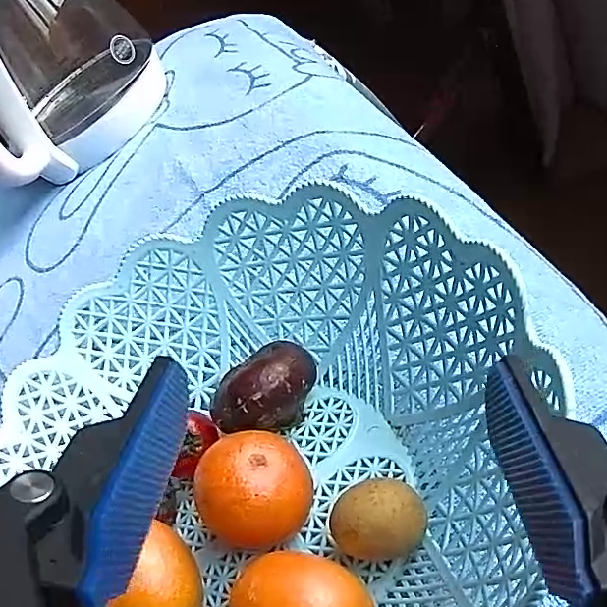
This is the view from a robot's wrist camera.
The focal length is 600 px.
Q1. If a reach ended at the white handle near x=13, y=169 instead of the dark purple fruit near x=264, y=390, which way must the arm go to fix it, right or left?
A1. Right.

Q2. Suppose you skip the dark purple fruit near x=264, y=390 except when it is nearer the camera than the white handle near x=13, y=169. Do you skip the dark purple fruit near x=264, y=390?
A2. No.

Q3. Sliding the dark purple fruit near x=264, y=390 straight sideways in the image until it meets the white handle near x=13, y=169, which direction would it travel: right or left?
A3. Left.

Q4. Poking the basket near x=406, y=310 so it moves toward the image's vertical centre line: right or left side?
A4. Right.

